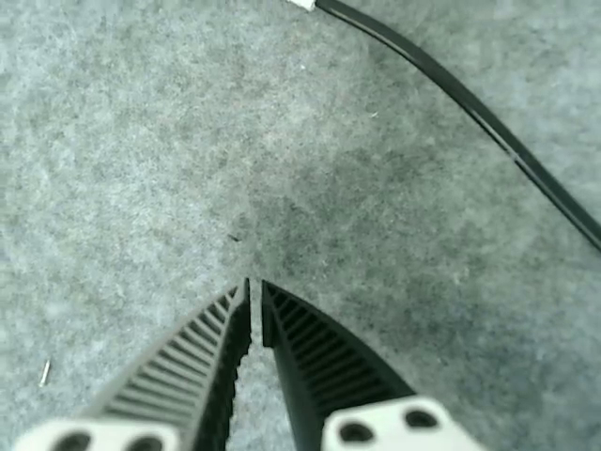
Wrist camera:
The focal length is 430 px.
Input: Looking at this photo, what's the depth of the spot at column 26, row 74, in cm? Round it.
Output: 15 cm.
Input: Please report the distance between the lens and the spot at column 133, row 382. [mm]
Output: 84 mm.
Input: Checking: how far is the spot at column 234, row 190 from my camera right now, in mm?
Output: 129 mm.
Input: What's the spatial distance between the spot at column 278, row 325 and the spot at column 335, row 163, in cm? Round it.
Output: 5 cm.
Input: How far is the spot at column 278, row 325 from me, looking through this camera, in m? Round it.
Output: 0.10 m.
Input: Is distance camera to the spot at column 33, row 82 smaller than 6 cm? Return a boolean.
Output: False
